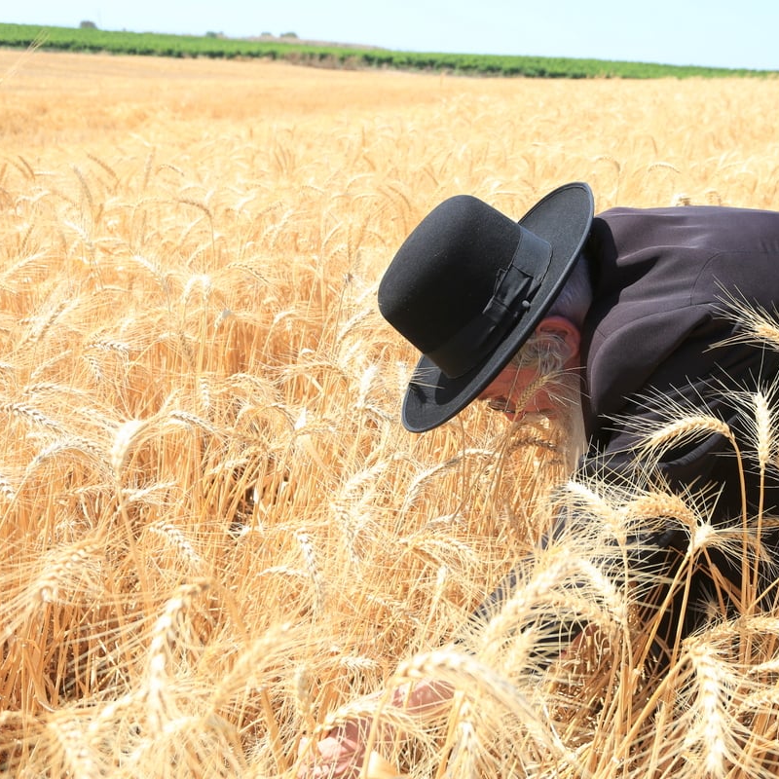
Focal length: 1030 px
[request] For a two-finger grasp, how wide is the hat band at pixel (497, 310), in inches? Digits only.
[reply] 1.6
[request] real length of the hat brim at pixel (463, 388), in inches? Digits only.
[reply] 13.8
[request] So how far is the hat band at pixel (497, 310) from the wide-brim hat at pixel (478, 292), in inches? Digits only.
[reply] 1.1
